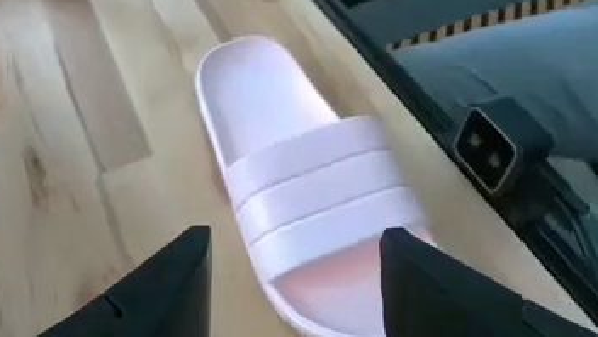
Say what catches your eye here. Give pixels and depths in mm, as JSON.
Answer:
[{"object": "slide", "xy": [311, 196], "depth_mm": 306}]

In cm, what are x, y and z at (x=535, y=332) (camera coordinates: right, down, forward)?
(2.7, 1.9, 6.7)

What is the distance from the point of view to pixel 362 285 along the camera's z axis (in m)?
0.319

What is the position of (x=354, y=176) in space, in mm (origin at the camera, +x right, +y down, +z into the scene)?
(30, 4, 314)

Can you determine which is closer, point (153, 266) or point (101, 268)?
point (153, 266)

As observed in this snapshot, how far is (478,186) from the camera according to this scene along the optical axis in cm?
36.8

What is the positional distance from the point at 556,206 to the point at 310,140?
0.497 feet

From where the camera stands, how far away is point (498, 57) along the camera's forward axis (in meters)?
0.479

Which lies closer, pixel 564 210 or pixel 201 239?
pixel 201 239

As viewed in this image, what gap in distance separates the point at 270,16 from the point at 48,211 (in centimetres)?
25.7

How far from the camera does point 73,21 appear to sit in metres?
0.495

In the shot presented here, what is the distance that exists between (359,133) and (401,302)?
0.766 feet

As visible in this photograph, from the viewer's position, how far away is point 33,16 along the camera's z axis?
1.647ft

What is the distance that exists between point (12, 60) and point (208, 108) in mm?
211

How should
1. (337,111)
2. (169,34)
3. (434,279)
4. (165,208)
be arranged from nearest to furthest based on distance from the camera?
(434,279), (165,208), (337,111), (169,34)

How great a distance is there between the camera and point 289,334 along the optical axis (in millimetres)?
312

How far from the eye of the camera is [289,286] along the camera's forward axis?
0.316 meters

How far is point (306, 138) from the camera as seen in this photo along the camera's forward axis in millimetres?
317
